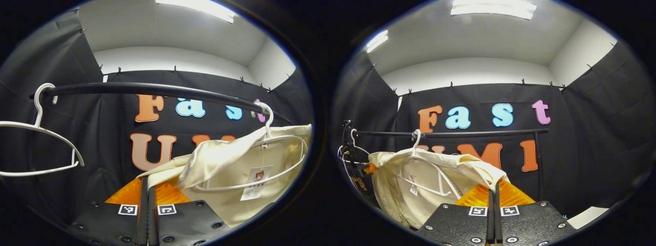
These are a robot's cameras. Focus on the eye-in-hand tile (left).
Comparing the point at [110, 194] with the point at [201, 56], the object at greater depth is the point at [201, 56].
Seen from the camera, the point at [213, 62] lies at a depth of 1138 mm.
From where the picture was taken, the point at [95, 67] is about 673 mm away.
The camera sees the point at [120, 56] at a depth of 1134 mm.
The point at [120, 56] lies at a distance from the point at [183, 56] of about 855 mm.
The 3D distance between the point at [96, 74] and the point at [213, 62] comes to 1382 mm.
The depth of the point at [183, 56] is 1220 mm.
